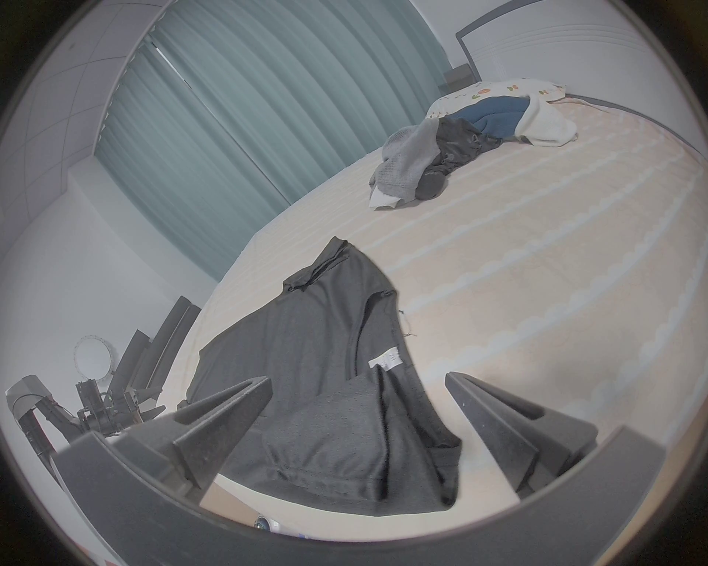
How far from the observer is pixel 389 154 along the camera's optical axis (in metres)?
0.353

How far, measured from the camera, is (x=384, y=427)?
0.135 m

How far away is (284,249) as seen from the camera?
0.648 m

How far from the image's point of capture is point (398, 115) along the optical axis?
3.542 feet

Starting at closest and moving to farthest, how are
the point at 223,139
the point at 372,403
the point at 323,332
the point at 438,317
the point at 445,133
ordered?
the point at 372,403 < the point at 438,317 < the point at 323,332 < the point at 445,133 < the point at 223,139

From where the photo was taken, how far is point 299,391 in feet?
0.710

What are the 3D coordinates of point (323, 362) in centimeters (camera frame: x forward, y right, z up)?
(22.7, -3.8, -9.9)

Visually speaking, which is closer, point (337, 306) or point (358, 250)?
point (337, 306)

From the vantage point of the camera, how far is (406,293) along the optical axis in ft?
0.750

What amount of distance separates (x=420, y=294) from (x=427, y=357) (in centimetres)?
7.7

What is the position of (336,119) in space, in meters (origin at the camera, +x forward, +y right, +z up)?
(1.102, -0.119, 1.170)

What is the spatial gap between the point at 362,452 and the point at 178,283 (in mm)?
2616

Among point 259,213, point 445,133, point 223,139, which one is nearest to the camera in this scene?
point 445,133

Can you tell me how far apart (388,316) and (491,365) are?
0.391 feet

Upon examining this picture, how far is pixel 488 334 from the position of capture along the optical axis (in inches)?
5.68

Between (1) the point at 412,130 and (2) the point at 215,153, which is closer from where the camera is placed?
(1) the point at 412,130

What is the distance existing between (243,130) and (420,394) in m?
1.820

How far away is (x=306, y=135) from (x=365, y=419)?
163.2cm

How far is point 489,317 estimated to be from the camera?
0.152 meters

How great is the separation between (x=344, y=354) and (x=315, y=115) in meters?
1.563

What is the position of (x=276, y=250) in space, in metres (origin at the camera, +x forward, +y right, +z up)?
(0.693, -0.293, 0.125)

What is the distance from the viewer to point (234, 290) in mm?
720

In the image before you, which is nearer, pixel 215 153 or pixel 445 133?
pixel 445 133
